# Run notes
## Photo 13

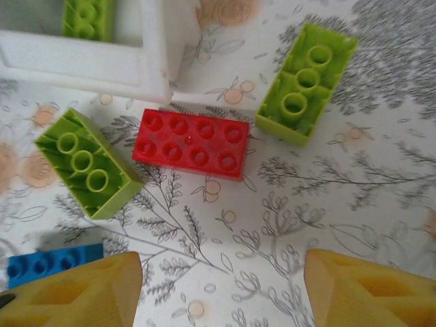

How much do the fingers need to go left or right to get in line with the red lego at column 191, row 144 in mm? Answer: left 16 mm
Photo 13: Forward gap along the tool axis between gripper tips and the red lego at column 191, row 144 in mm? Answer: 70 mm
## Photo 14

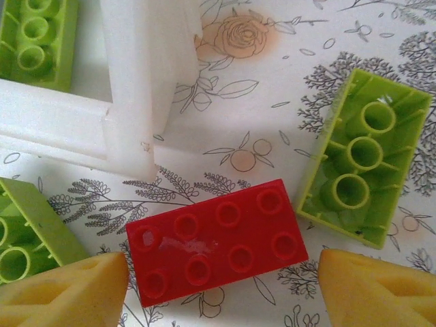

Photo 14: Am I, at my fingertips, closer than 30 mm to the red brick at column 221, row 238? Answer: yes
